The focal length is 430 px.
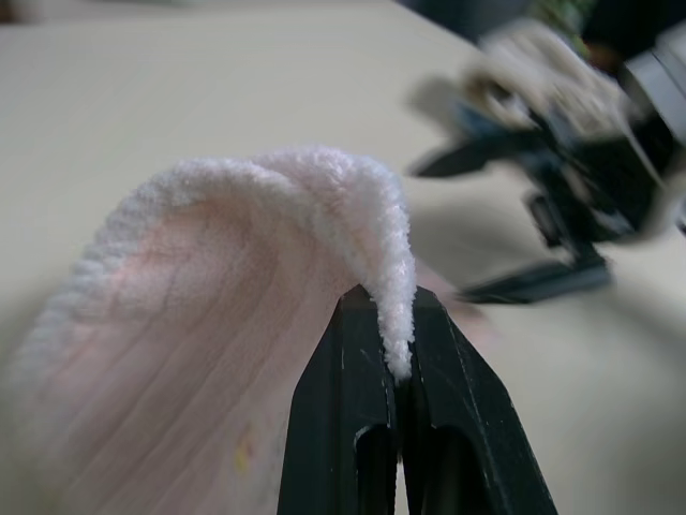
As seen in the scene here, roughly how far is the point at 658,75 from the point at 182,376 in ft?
0.729

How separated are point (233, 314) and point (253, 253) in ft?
0.069

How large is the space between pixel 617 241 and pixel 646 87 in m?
0.077

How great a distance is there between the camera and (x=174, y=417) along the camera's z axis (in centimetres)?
13.1

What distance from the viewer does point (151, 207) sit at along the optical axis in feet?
0.390

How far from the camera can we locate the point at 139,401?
133 millimetres

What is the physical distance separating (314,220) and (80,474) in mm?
112

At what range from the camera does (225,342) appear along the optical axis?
0.128 meters

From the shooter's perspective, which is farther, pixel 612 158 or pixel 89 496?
pixel 612 158

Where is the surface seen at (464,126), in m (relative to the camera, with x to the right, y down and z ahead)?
(0.121, -0.133, 0.420)

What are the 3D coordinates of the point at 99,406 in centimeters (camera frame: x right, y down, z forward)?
(-7.7, 4.7, 13.3)

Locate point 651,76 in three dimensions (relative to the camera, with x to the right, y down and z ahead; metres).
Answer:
(0.132, -0.078, 0.178)

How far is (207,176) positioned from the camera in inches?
4.38

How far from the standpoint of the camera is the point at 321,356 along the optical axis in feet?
0.219

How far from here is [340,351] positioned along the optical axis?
2.62 inches

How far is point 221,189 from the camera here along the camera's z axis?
4.40 inches

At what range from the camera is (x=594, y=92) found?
1.220 ft

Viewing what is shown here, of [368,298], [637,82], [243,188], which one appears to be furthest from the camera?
[637,82]

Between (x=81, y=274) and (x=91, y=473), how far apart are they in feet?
0.204

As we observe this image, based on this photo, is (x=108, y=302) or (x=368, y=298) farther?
(x=108, y=302)

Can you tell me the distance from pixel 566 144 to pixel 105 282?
8.53 inches

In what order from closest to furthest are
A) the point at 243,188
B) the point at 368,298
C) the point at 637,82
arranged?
the point at 368,298
the point at 243,188
the point at 637,82
